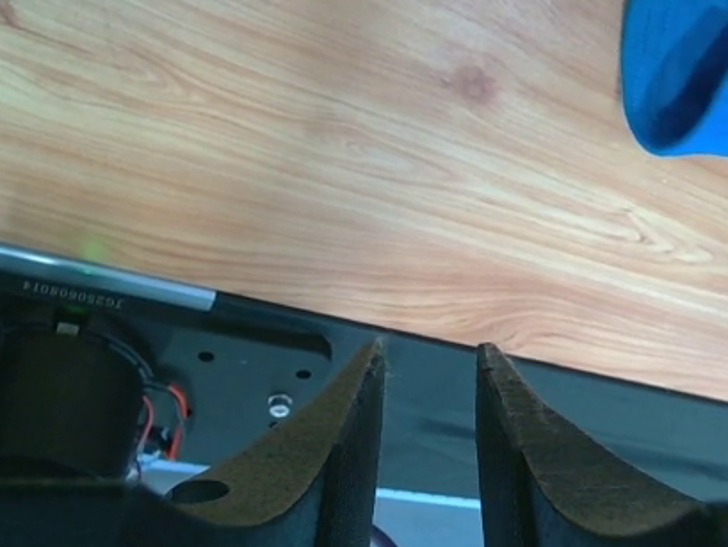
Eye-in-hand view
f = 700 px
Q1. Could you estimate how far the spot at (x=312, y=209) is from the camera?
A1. 246mm

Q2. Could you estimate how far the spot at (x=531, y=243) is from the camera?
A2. 262mm

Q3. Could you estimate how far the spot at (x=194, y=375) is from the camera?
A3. 302mm

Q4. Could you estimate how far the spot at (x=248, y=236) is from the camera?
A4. 254mm

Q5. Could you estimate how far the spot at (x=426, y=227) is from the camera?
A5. 254mm

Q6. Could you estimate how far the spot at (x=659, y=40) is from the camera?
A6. 196mm

